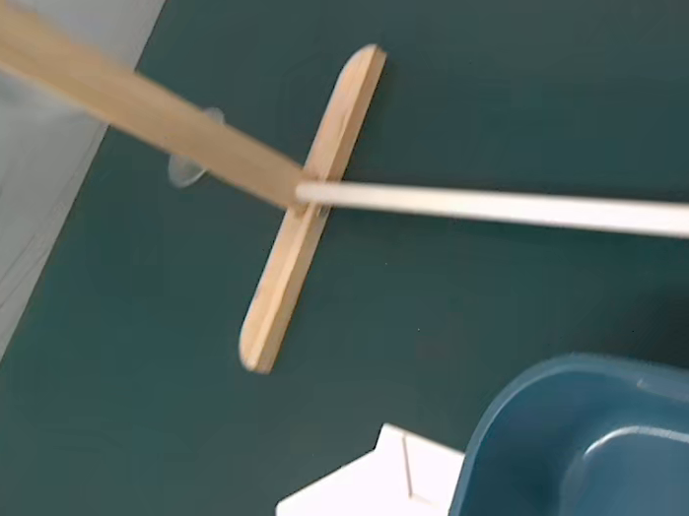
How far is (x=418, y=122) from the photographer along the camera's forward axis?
0.46 metres

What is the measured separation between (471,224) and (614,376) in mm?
160

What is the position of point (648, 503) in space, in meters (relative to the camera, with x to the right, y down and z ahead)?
(0.131, 0.101, 0.271)

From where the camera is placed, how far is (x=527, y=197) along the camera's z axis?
35.4 cm

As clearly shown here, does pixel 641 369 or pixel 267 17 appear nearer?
pixel 641 369

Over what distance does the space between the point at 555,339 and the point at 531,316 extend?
0.02 m

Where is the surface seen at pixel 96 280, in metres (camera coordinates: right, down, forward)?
(-0.206, 0.015, 0.706)

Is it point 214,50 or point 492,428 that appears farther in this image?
point 214,50

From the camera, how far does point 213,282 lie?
22.50 inches

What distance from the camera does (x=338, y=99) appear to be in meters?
0.51

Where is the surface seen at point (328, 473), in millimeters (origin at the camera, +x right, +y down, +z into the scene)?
(-3, 117, 420)

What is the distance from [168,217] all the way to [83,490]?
20.7cm

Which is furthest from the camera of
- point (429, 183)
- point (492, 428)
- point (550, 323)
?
point (429, 183)

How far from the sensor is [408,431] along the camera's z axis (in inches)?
15.23

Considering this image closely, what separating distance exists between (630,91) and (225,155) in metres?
0.25

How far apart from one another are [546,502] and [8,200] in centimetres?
63.6

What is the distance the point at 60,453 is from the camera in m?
0.64

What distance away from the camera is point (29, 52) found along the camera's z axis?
374 millimetres

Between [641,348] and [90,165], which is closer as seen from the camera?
[641,348]

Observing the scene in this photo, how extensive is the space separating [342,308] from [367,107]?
0.472 ft

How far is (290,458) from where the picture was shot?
0.45 m

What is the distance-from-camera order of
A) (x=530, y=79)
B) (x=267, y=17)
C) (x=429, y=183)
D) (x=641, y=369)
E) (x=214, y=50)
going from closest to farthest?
(x=641, y=369), (x=530, y=79), (x=429, y=183), (x=267, y=17), (x=214, y=50)

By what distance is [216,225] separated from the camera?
597mm
